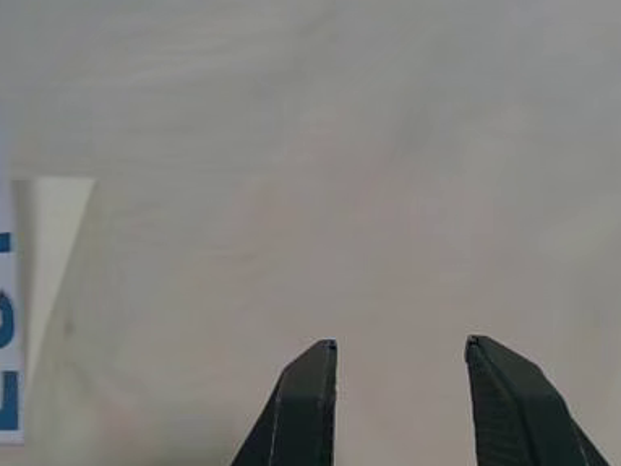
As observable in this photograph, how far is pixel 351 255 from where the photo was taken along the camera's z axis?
12.51 inches

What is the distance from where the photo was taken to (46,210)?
1.149 feet

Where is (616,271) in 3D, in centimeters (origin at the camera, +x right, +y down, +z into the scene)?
(14.0, 1.8, 29.6)

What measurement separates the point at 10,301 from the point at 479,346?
222 millimetres

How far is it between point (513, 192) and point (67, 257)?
0.734 feet

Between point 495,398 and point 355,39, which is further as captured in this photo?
point 355,39

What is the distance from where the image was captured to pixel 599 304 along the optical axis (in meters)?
0.286

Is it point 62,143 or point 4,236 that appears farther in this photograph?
point 62,143

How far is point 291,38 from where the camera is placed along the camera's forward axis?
42.5 cm

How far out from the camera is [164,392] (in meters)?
0.282

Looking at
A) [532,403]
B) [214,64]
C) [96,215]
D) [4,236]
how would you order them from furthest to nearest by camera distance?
[214,64] > [96,215] > [4,236] > [532,403]

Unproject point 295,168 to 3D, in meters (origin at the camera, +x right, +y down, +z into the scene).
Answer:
(-0.007, -0.034, 0.357)

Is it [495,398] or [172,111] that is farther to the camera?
[172,111]

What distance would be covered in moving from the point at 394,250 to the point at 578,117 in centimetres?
13.5

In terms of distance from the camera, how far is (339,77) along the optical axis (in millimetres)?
399

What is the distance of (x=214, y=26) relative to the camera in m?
0.438

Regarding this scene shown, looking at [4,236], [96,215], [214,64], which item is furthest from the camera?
[214,64]

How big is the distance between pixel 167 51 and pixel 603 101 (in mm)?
262

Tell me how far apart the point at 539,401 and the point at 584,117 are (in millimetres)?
315

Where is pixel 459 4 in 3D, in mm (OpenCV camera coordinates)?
(96, -146, 432)

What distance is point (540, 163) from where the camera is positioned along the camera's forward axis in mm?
343

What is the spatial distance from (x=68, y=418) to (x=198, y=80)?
216mm

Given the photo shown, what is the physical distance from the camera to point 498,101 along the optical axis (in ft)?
1.228
